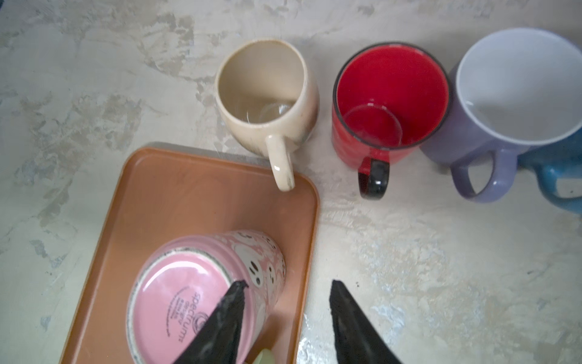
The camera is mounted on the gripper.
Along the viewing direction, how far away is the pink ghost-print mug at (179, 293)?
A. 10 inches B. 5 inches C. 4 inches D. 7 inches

B

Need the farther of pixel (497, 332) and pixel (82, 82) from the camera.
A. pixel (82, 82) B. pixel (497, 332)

A

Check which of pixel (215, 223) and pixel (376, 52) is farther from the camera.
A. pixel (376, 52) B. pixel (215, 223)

B

